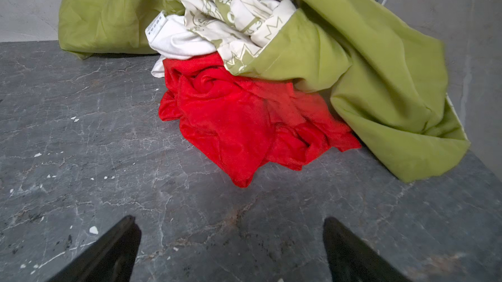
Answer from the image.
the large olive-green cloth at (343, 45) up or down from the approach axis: up
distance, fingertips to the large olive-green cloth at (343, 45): 16.2 cm
